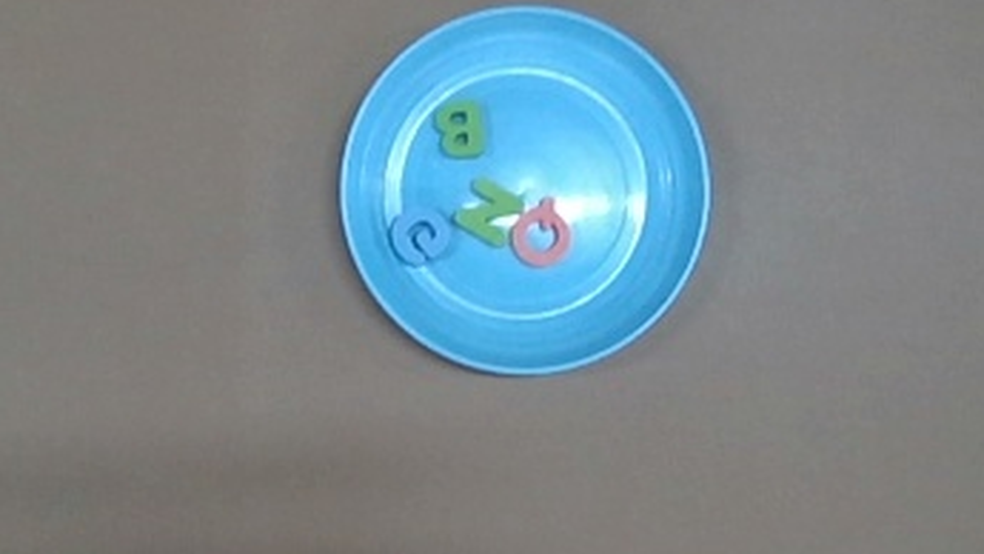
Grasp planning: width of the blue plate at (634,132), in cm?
That'd be about 19.8 centimeters.
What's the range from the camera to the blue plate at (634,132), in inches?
The camera is 24.0 inches from the blue plate at (634,132).
